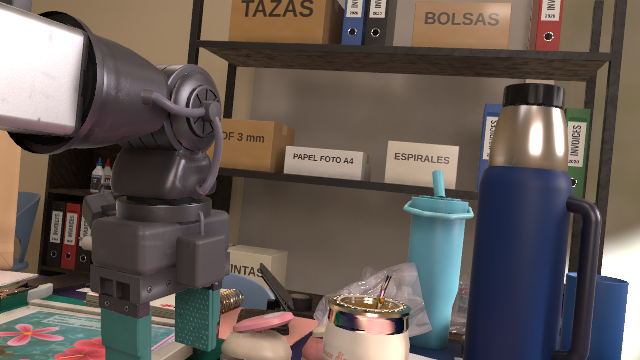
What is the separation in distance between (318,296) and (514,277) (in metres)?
1.95

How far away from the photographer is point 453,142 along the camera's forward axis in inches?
100.99

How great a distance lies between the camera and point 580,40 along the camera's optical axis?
243.9 centimetres

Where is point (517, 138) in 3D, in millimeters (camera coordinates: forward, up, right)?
(554, 41, 197)

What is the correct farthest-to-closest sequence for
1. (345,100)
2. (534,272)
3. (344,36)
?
(345,100) → (344,36) → (534,272)

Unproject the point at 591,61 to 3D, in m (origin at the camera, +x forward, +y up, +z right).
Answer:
(1.905, 0.406, 0.930)

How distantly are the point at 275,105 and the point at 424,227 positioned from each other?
6.843 ft

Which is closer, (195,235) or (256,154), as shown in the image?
(195,235)

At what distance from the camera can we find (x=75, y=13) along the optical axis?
3132mm

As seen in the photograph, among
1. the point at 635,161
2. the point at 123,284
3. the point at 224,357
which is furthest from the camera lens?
the point at 635,161

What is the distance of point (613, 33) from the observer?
6.012ft

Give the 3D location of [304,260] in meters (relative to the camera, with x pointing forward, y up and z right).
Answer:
(2.733, -0.396, -0.076)

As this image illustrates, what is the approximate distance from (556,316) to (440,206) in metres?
0.26

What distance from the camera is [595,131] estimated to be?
7.919ft

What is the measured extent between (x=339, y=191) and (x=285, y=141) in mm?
500

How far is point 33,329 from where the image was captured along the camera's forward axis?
620mm

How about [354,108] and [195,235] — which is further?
[354,108]

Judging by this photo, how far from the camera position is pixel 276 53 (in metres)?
2.25

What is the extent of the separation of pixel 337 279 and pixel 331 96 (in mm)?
891

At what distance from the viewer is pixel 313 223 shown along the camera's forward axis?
2.73 metres

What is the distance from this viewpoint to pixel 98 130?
1.076 ft

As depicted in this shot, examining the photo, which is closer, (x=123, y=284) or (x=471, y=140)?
(x=123, y=284)

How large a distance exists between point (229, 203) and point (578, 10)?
6.089 ft
